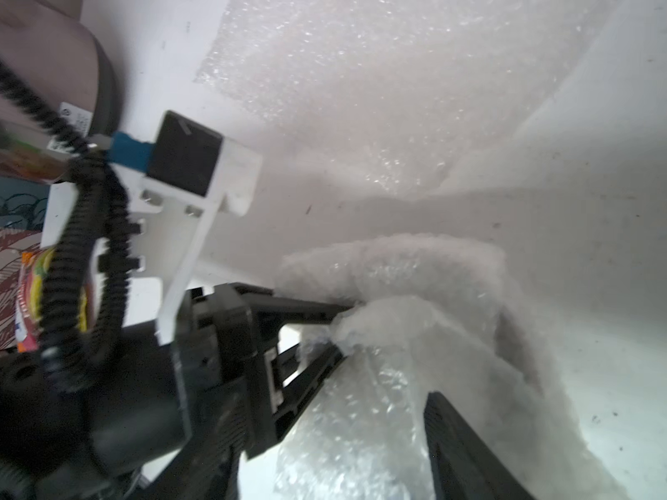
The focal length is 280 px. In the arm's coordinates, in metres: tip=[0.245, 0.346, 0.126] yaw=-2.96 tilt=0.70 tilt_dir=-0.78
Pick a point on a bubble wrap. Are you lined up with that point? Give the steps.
Bubble wrap: pixel (393, 84)
Where the gripper would land if lowered vertically: (404, 341)
Error right in the picture: about -0.003 m
Error up in the picture: about 0.172 m
Picture right, in the arm's axes = (cos(yaw), sin(yaw)) = (cos(-2.96), sin(-2.96)) = (-0.984, -0.181)
Picture up, in the arm's axes = (-sin(yaw), cos(yaw)) = (0.181, -0.984)
Move = error right * picture right + error up * picture up = -0.003 * (-0.984, -0.181) + 0.172 * (0.181, -0.984) = (0.034, -0.169) m
Goal = tip + move = (0.245, 0.346) + (0.034, -0.169) = (0.279, 0.177) m
Distance to move = sqrt(0.034^2 + (-0.169)^2) = 0.172 m
Lined up (within 0.02 m)? 0.172 >= 0.02, so no
